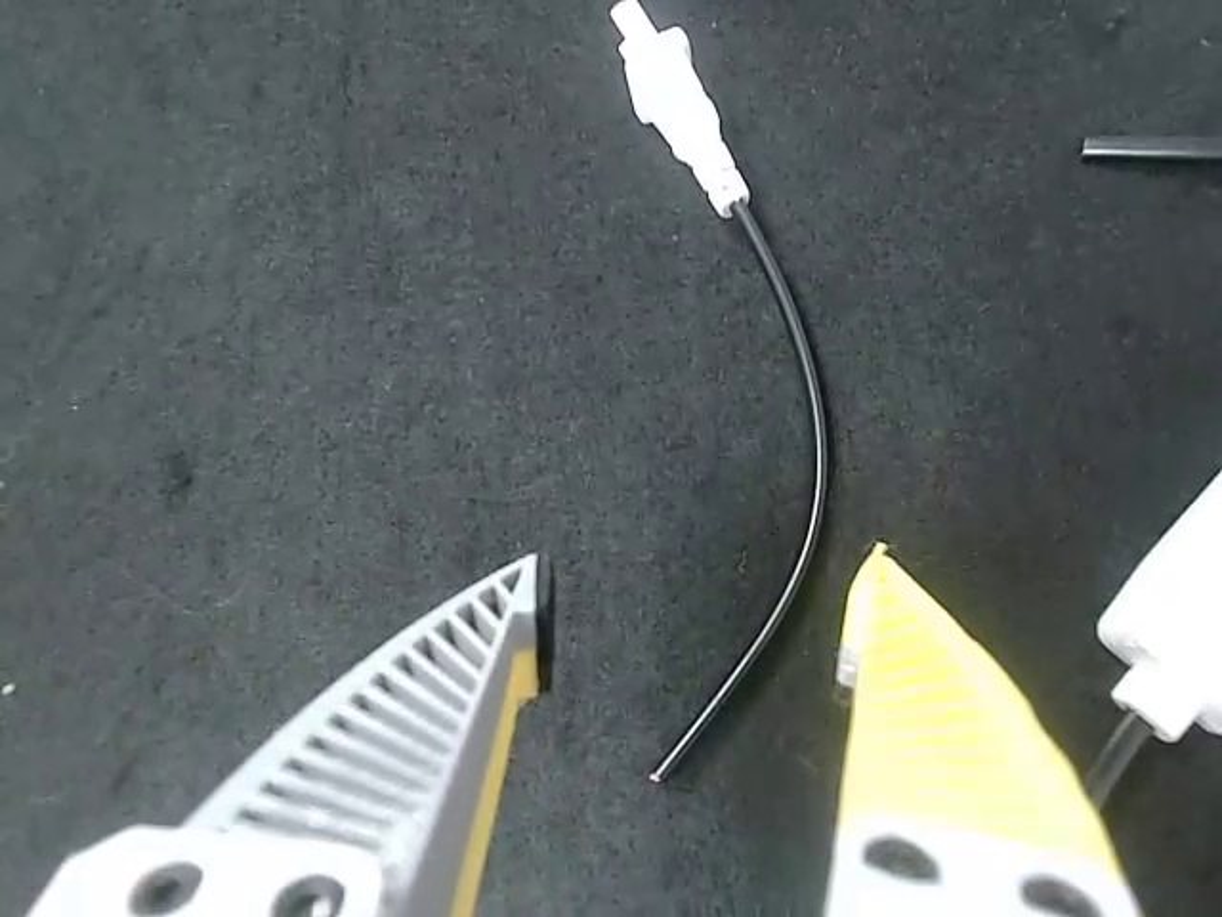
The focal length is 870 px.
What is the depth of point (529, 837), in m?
0.16
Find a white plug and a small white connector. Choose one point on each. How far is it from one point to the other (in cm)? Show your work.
White plug: pixel (1159, 621), depth ≈ 14.9 cm
Small white connector: pixel (669, 94), depth ≈ 19.2 cm
Gap in the image plane ≈ 13.4 cm
Depth gap = 19.2 - 14.9 = 4.3 cm
Distance = sqrt(gap in the image plane^2 + depth gap^2) = sqrt(13.4^2 + 4.3^2) = 14.1 cm
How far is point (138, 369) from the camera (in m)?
0.20
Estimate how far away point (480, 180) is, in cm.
20.2
